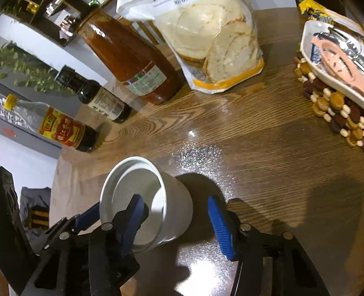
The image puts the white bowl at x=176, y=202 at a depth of eleven centimetres.
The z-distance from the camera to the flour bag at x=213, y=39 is twelve centimetres.
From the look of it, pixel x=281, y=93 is fourteen centimetres from the camera.
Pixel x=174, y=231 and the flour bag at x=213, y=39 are eighteen centimetres apart.
